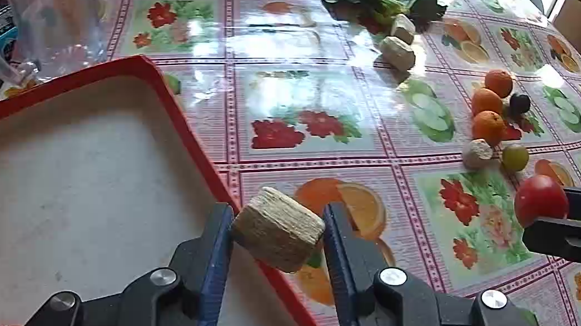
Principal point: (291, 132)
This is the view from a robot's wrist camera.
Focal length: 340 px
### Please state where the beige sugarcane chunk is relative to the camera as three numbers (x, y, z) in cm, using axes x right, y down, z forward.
[0.1, 3.4, 10.6]

